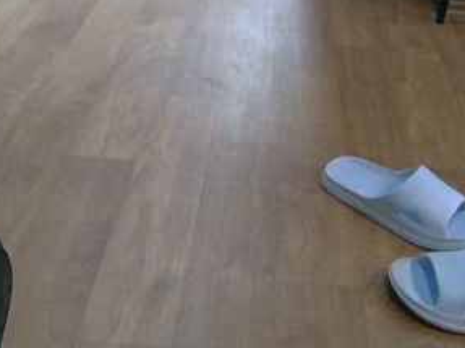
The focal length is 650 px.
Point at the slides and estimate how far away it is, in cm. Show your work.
Pixel: (405, 203)
Endpoints: (390, 231), (428, 168)
Size in pixels = √((428 - 390)² + (231 - 168)²) = 74 px
Real size ≈ 9.6 cm
Depth = focal length × real size / size in pixels = 650 × 9.6 / 74 = 84.3 cm
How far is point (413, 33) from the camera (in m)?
1.326
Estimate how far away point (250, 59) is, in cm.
122.0
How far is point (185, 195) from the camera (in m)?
0.875
